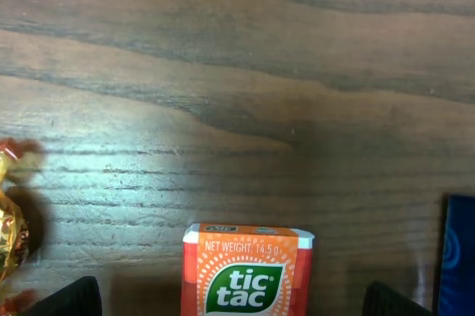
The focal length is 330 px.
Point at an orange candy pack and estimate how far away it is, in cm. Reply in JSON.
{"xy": [246, 261], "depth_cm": 8.4}
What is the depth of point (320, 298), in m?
0.108
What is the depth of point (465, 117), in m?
0.110
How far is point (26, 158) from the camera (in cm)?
10.0
